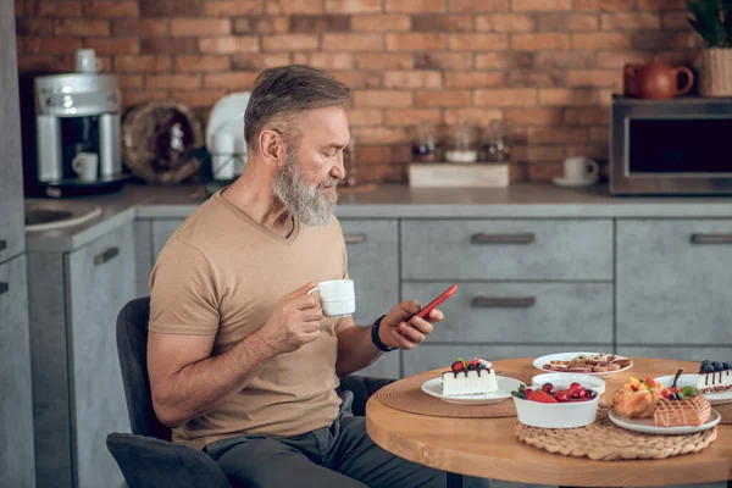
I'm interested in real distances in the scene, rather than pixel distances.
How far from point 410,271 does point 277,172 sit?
1.59 meters

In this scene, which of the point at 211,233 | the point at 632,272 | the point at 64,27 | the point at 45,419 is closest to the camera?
the point at 211,233

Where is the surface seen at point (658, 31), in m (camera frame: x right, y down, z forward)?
(1.10, -0.80, 4.41)

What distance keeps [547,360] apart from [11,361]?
4.70 feet

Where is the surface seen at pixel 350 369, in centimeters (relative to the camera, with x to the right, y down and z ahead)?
(-3, 28, 262)

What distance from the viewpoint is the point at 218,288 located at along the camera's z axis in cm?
231

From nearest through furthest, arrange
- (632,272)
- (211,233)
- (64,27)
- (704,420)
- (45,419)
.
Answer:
(704,420), (211,233), (45,419), (632,272), (64,27)

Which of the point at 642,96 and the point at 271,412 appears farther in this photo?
the point at 642,96

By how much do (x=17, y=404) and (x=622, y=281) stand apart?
1969mm

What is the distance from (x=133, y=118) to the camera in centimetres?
455

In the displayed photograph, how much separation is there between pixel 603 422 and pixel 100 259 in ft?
6.28

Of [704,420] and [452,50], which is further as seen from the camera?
[452,50]

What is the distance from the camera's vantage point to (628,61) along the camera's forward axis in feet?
14.5

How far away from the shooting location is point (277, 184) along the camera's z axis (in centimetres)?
239

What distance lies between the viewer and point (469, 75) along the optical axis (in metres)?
4.50

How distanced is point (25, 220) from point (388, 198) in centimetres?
126

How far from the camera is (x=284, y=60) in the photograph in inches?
179

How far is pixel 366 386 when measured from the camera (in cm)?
271

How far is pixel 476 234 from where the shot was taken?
3.89 metres

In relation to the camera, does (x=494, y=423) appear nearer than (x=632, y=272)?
Yes

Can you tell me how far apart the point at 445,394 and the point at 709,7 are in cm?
239

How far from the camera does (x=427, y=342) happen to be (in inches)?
156

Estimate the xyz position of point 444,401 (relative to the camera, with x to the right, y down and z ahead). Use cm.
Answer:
(15, 29, 218)
